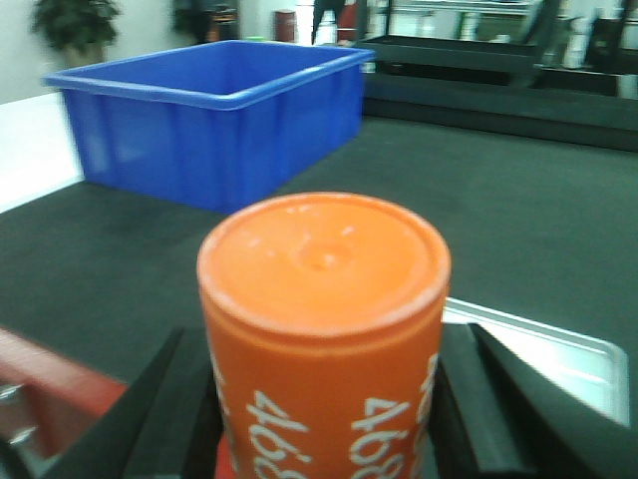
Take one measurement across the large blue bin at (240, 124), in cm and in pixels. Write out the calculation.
Real size ≈ 53.9 cm
Opposite edges: (79, 151), (361, 104)
Size in pixels = √((361 - 79)² + (151 - 104)²) = 286 px
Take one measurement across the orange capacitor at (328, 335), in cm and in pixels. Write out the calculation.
Real size ≈ 4.0 cm
Opposite edges: (208, 335), (439, 335)
Size in pixels = 439 - 208 = 231 px
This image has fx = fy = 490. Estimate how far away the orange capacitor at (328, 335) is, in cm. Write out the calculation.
Distance = focal length × real size / size in pixels = 490 × 4.0 / 231 = 8.5 cm
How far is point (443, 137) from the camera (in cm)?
104.0
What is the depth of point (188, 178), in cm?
71.5
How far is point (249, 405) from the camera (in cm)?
8.3
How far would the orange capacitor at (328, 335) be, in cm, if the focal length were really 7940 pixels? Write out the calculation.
Distance = focal length × real size / size in pixels = 7940 × 4.0 / 231 = 137.5 cm
